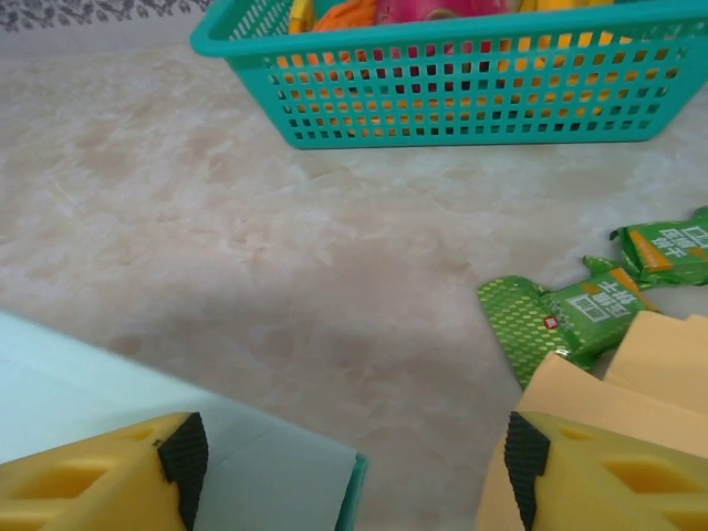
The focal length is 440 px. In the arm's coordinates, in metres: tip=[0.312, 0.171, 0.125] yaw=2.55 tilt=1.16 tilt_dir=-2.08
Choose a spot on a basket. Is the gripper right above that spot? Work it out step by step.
Basket: at (593, 74)
Where the gripper would land: (366, 453)
Error right in the picture ≈ 0.139 m
Error up in the picture ≈ 0.228 m
Picture right, in the arm's axes = (cos(yaw), sin(yaw)) = (cos(2.55), sin(2.55)) = (-0.830, 0.558)
Picture up, in the arm's axes = (-sin(yaw), cos(yaw)) = (-0.558, -0.830)
Move = error right × picture right + error up × picture up = 0.139 × (-0.830, 0.558) + 0.228 × (-0.558, -0.830) = (-0.243, -0.112) m
Target = tip + move = (0.312, 0.171) + (-0.243, -0.112) = (0.069, 0.059) m
Length of the move = √((-0.243)² + (-0.112)²) = 0.268 m
Lined up (within 0.02 m)? 0.268 ≥ 0.02, so no
